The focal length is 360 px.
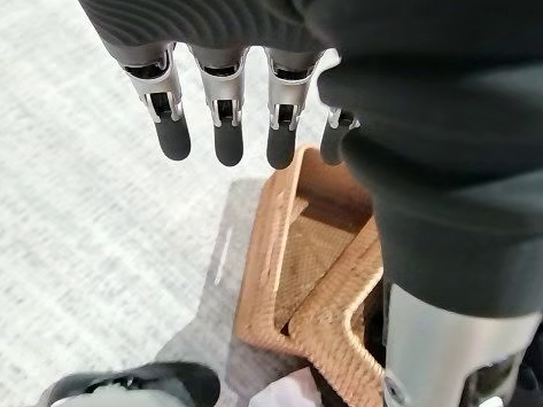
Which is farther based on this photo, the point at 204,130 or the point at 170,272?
the point at 204,130

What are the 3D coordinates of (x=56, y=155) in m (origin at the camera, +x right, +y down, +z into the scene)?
(-0.293, -0.065, 0.477)

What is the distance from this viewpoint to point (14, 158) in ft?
1.488

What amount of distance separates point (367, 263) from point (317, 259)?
8.32 inches

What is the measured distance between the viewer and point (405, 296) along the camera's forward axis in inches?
2.65

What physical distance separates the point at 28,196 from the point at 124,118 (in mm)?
176

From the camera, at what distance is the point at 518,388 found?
35.6 cm

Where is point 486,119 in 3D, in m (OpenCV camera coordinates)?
(0.027, -0.010, 0.048)

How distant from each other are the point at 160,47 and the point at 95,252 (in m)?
0.410

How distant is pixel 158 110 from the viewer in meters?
0.148

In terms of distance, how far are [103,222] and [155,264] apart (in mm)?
88

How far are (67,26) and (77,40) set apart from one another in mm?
27

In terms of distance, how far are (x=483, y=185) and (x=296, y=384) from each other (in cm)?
48.5

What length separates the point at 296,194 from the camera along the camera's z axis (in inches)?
23.17

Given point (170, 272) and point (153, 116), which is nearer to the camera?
point (153, 116)

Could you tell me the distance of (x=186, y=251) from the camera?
496mm

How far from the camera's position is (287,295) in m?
0.523

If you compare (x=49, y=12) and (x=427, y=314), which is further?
(x=49, y=12)

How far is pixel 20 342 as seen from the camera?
38.0 cm

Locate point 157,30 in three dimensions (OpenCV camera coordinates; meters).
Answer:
(-0.027, -0.041, 0.088)

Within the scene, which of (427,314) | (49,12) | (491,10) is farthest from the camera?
(49,12)

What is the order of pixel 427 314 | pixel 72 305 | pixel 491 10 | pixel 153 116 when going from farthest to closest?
1. pixel 72 305
2. pixel 153 116
3. pixel 427 314
4. pixel 491 10

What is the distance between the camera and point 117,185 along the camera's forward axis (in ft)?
1.619
